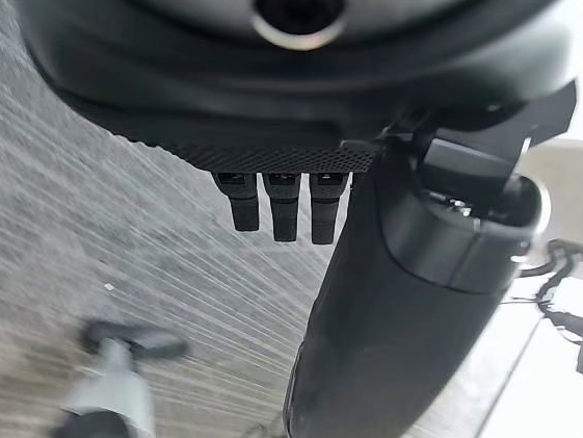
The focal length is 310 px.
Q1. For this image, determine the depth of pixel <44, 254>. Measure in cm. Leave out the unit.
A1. 50.1

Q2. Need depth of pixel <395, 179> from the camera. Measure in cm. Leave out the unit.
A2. 6.2

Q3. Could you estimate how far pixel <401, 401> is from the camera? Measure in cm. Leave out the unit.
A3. 7.4

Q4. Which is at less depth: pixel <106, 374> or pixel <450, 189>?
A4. pixel <450, 189>

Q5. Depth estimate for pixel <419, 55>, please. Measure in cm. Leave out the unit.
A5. 4.7

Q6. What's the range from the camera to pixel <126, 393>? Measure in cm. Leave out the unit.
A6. 44.9

